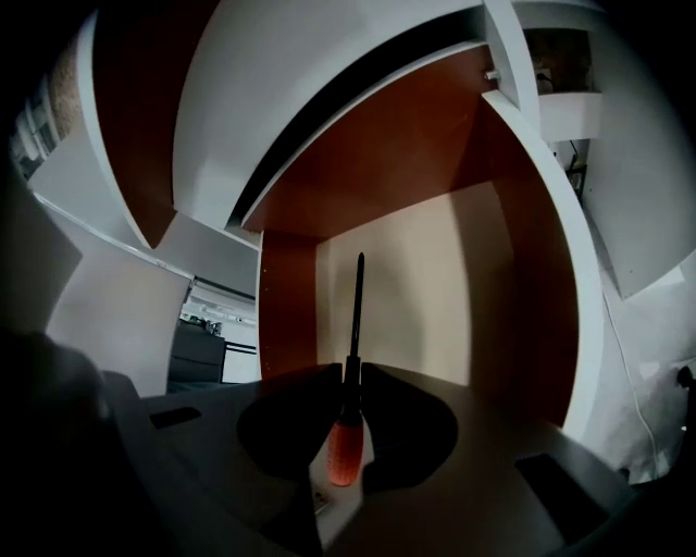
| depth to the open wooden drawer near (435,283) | 16.8 centimetres |
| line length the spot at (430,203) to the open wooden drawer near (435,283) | 9.5 centimetres |
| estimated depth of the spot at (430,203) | 17.2 centimetres |
